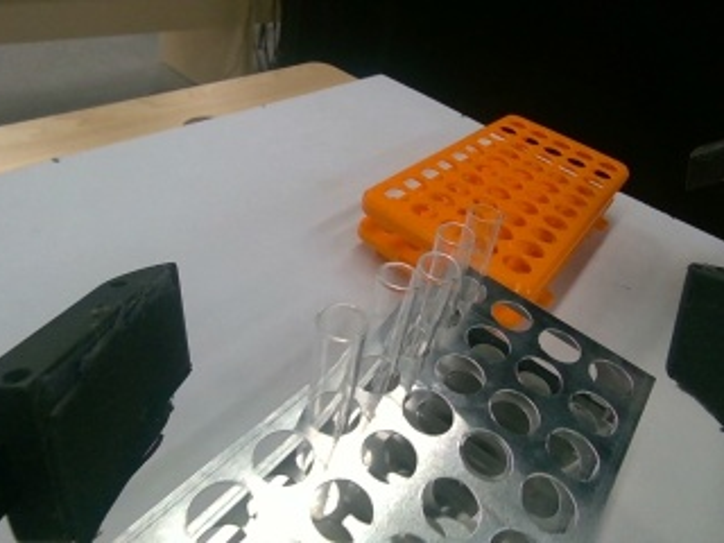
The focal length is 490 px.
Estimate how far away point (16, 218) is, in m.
0.31
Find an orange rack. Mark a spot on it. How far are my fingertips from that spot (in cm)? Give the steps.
Where the fingertips would meet: pixel (419, 280), depth ≈ 11.2 cm
Orange rack: pixel (516, 168), depth ≈ 39.1 cm
Forward = object depth - fingertip depth = 39.1 - 11.2 = 27.9 cm
Right of the fingertips ≈ 10.3 cm
Down from the fingertips ≈ -8.4 cm
Total distance = sqrt(forward^2 + right^2 + down^2) = sqrt(27.9^2 + 10.3^2 + (-8.4)^2) = 30.9 cm
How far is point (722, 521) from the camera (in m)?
0.24
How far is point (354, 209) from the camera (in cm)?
38.8
